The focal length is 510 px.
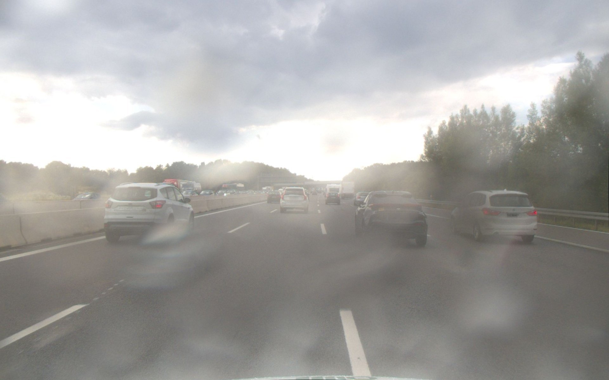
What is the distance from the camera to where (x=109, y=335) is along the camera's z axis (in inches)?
213

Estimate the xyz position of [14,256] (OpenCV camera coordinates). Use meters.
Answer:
(-6.93, 1.55, 12.04)

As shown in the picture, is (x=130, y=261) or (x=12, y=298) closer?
(x=12, y=298)

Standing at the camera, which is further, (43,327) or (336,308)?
(336,308)

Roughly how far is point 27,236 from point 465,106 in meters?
48.7

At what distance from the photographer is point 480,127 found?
5219 centimetres

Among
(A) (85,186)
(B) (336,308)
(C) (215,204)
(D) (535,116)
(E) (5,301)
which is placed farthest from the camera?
(C) (215,204)

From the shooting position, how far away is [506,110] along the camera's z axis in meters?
50.7

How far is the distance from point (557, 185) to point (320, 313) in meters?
30.4

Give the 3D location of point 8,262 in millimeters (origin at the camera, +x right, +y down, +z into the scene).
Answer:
(-6449, 1558, 10981)

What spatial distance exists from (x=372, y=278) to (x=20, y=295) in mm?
5655

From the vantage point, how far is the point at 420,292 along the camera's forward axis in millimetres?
7983

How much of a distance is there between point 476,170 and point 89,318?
48947mm

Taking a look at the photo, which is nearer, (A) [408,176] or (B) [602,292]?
(B) [602,292]

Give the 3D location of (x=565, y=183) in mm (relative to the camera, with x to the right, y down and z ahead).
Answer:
(16319, -227, 32693)

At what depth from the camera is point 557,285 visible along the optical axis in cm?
860

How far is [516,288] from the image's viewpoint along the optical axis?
8.43 meters

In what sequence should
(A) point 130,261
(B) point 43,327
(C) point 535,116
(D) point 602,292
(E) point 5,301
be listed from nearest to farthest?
(B) point 43,327 < (E) point 5,301 < (D) point 602,292 < (A) point 130,261 < (C) point 535,116

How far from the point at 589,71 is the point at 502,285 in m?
24.9

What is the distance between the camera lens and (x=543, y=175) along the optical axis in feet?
115

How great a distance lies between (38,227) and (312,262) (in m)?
8.56

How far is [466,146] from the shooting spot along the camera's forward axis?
50.5m

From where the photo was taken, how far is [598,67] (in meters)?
28.1
